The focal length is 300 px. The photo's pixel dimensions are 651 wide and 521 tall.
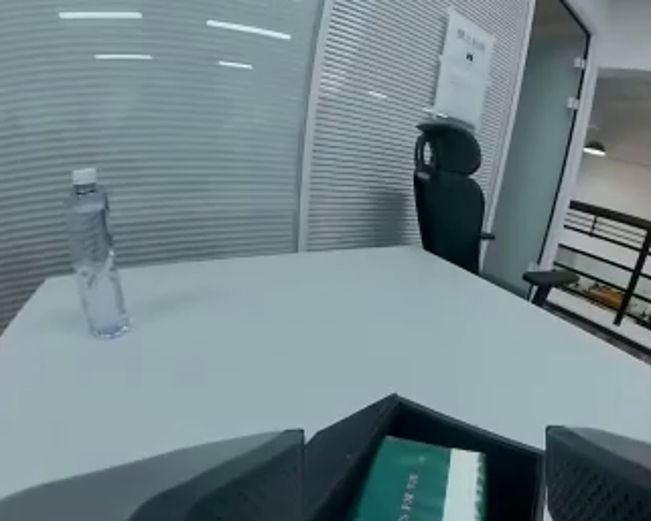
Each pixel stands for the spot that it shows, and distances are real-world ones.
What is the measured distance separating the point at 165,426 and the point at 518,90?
1906mm

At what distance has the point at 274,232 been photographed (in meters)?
1.101

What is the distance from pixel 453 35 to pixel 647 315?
8.537ft

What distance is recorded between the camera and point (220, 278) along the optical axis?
0.664 metres

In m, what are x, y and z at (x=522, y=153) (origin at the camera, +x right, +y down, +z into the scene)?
(1.422, -0.864, 1.934)

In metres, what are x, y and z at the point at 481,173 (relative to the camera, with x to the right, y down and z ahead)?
(0.780, -0.476, 1.423)

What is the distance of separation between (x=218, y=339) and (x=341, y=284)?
0.287 meters

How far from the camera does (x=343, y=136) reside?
1088mm

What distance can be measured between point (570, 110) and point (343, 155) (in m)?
1.970

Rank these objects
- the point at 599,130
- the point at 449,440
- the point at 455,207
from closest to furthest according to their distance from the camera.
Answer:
1. the point at 449,440
2. the point at 455,207
3. the point at 599,130

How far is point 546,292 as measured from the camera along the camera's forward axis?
0.865m

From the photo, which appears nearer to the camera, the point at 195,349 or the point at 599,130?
the point at 195,349

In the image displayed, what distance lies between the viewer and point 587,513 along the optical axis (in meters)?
0.041

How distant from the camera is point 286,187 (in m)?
1.069

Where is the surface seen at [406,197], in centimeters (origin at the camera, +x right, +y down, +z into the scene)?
(33.8, -27.8, 128.6)

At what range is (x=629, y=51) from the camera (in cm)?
133.7

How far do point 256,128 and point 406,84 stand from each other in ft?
1.983

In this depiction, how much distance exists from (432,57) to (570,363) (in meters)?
1.263

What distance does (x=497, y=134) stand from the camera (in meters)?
1.380

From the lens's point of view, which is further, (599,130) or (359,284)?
(599,130)

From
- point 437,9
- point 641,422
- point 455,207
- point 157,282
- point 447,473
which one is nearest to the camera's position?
point 447,473

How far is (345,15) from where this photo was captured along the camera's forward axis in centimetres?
93.1

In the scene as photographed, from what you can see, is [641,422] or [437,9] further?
[437,9]
